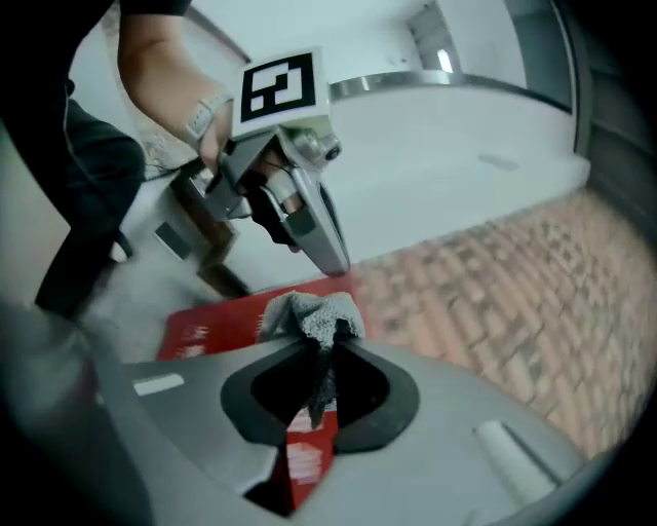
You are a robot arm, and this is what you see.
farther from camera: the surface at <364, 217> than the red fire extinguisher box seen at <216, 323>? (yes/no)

Yes

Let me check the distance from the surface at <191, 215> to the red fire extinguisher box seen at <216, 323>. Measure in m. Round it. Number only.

0.51

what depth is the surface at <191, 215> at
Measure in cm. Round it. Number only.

51

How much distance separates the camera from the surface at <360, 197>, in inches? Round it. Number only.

19

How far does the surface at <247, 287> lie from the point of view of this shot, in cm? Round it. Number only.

61

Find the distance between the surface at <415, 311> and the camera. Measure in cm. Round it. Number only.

35

